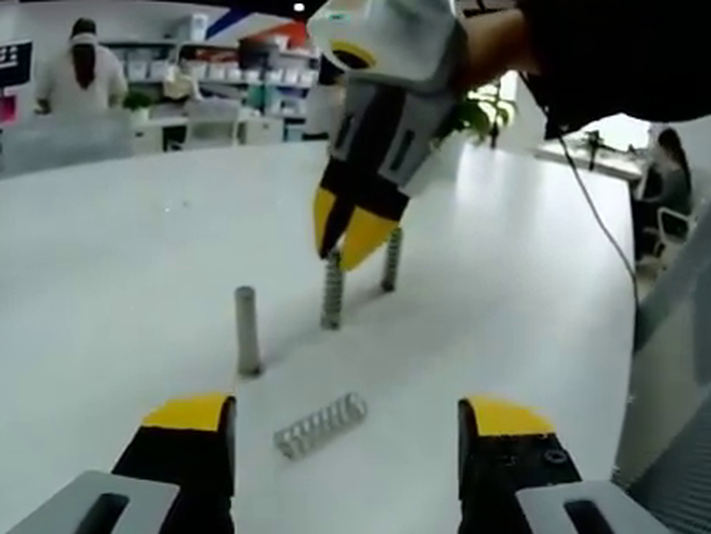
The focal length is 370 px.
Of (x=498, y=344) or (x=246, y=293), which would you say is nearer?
(x=246, y=293)

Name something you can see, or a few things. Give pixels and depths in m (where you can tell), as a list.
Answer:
- loose wire spring (321, 426)
- coil spring (330, 293): 0.268 m

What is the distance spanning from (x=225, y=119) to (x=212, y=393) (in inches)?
116.90

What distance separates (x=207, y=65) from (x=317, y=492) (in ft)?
15.433

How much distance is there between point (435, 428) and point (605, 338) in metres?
0.196

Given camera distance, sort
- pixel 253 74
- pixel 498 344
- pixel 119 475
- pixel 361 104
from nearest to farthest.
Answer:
1. pixel 119 475
2. pixel 361 104
3. pixel 498 344
4. pixel 253 74

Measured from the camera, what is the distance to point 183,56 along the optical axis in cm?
368.2

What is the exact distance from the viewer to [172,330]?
0.823 feet

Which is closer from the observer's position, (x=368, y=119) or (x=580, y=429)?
(x=580, y=429)

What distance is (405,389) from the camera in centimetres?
22.3

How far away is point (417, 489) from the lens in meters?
0.155

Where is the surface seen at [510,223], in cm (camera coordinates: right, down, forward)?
(26.1, -7.0, 58.5)

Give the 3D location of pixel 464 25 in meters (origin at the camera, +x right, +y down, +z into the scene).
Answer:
(0.068, -0.147, 0.186)

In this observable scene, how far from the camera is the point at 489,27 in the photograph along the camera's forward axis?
20.1 centimetres

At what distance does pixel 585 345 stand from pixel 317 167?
78.9 centimetres

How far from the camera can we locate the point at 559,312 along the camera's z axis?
0.317 m

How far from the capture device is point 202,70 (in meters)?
3.697

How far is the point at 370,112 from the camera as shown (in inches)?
9.08
